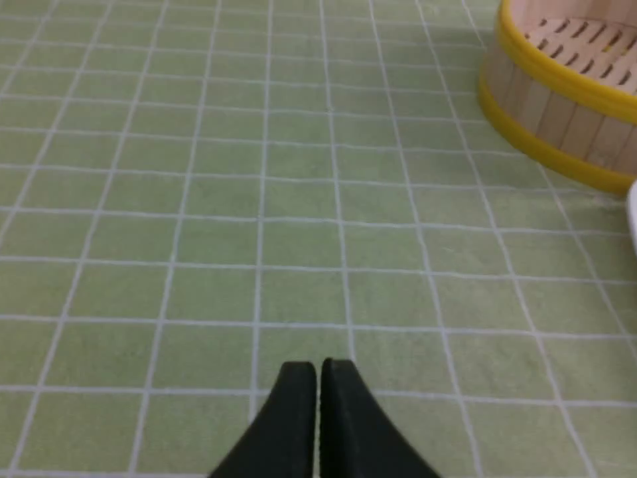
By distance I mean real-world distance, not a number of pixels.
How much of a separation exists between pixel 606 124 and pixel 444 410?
0.731ft

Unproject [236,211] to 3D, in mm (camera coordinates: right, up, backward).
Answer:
(-51, 17, -370)

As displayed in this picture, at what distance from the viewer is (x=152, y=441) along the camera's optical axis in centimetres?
25.4

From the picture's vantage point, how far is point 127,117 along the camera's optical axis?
1.436ft

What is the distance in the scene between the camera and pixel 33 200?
36.2 cm

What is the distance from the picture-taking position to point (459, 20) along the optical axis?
60.8cm

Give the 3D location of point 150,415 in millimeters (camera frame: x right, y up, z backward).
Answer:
(-75, -78, -263)

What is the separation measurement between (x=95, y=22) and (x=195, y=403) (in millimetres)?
414

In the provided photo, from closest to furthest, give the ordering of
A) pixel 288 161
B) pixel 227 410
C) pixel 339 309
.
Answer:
pixel 227 410 < pixel 339 309 < pixel 288 161

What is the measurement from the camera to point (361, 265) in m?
0.344

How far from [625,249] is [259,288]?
22.4 cm

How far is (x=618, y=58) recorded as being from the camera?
1.654 feet

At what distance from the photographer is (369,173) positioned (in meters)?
0.410

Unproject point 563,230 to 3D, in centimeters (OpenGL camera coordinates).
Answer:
(15.2, 0.5, -38.1)

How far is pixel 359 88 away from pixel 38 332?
315mm

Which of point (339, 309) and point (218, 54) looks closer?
point (339, 309)

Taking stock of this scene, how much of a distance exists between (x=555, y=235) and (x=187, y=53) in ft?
1.092

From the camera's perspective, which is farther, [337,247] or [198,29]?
[198,29]

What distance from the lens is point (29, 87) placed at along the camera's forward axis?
45.5cm

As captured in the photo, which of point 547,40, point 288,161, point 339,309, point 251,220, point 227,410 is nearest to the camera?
point 227,410

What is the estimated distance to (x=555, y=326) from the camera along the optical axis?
322 millimetres

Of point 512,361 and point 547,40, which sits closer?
point 512,361
